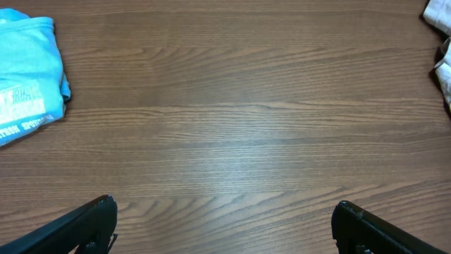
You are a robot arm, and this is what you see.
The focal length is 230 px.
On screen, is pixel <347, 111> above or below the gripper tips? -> Above
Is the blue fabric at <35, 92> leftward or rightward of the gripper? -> Left
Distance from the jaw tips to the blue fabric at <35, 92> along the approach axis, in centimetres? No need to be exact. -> 27cm
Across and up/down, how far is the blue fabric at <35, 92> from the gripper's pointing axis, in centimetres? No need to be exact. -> 29cm to the left and 3cm down
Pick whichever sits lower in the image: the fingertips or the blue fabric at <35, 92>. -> The fingertips
